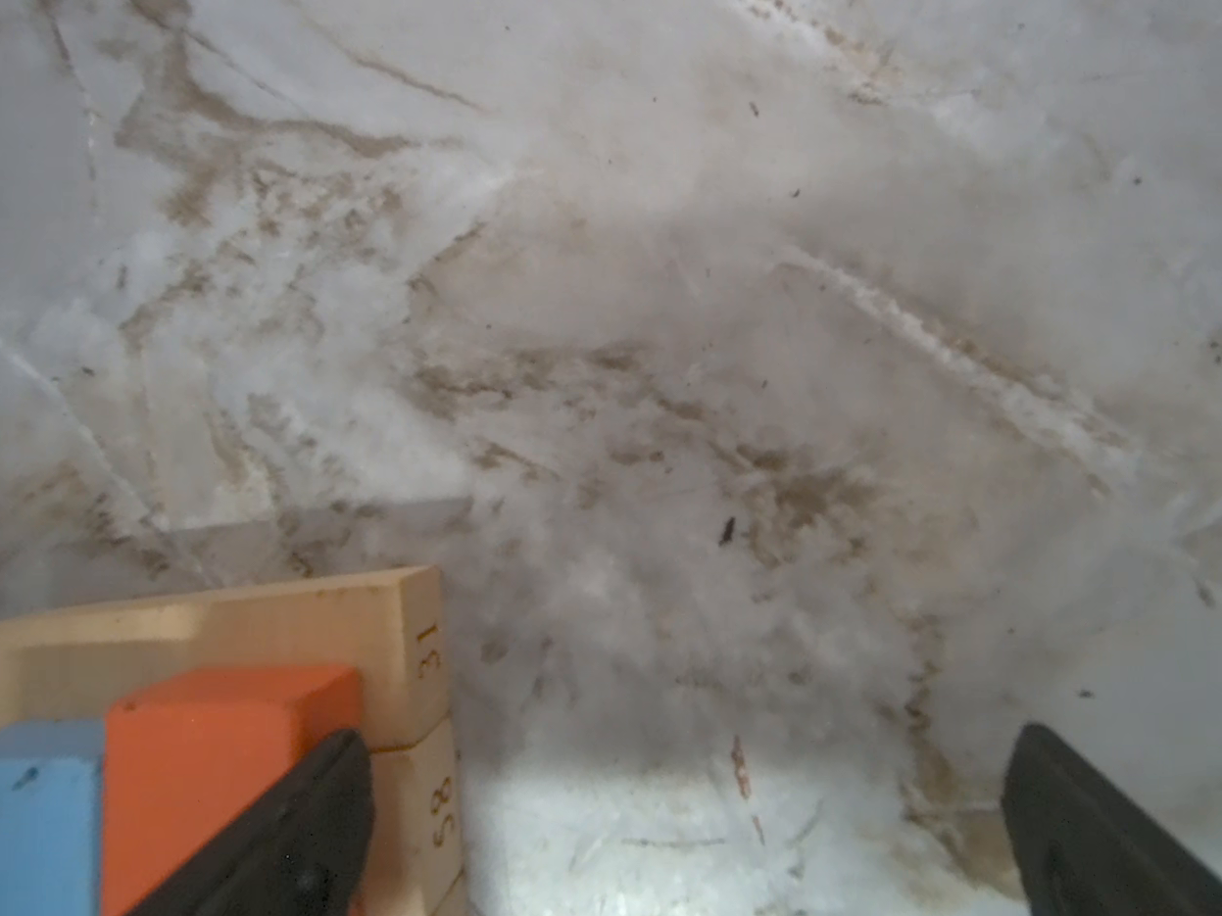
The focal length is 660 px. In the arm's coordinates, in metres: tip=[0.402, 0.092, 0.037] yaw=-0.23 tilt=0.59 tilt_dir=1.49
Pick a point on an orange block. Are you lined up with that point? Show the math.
Orange block: pixel (205, 737)
Going straight down, the gripper lands at: (694, 710)
Gap right in the picture ≈ -0.066 m
Gap up in the picture ≈ 0.005 m (measured in the arm's xy plane; from this camera angle, the point appears below the landing spot)
Picture right, in the arm's axes = (cos(yaw), sin(yaw)) = (cos(-0.23), sin(-0.23)) = (0.974, -0.228)
Picture up, in the arm's axes = (-sin(yaw), cos(yaw)) = (0.228, 0.974)
Move = gap right × picture right + gap up × picture up = -0.066 × (0.974, -0.228) + 0.005 × (0.228, 0.974) = (-0.063, 0.020) m
Goal = tip + move = (0.402, 0.092) + (-0.063, 0.020) = (0.339, 0.112) m
Distance to move = √((-0.063)² + 0.020²) = 0.066 m
Lined up (within 0.02 m)? 0.066 ≥ 0.02, so no
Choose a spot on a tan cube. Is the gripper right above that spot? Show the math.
Tan cube: pixel (61, 663)
Going straight down, the gripper lands at: (694, 710)
Gap right in the picture ≈ -0.104 m
Gap up in the picture ≈ 0.011 m
Picture right, in the arm's axes = (cos(yaw), sin(yaw)) = (cos(-0.23), sin(-0.23)) = (0.974, -0.228)
Picture up, in the arm's axes = (-sin(yaw), cos(yaw)) = (0.228, 0.974)
Move = gap right × picture right + gap up × picture up = -0.104 × (0.974, -0.228) + 0.011 × (0.228, 0.974) = (-0.099, 0.034) m
Goal = tip + move = (0.402, 0.092) + (-0.099, 0.034) = (0.303, 0.126) m
Distance to move = √((-0.099)² + 0.034²) = 0.105 m
Lined up (within 0.02 m)? 0.105 ≥ 0.02, so no
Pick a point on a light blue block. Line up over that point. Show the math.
Light blue block: pixel (9, 794)
Going straight down, the gripper lands at: (694, 710)
Gap right in the picture ≈ -0.095 m
Gap up in the picture ≈ -0.003 m
Picture right, in the arm's axes = (cos(yaw), sin(yaw)) = (cos(-0.23), sin(-0.23)) = (0.974, -0.228)
Picture up, in the arm's axes = (-sin(yaw), cos(yaw)) = (0.228, 0.974)
Move = gap right × picture right + gap up × picture up = -0.095 × (0.974, -0.228) + (-0.003) × (0.228, 0.974) = (-0.093, 0.019) m
Goal = tip + move = (0.402, 0.092) + (-0.093, 0.019) = (0.309, 0.111) m
Distance to move = √((-0.093)² + 0.019²) = 0.095 m
Lined up before the move (within 0.02 m)? 0.095 ≥ 0.02, so no
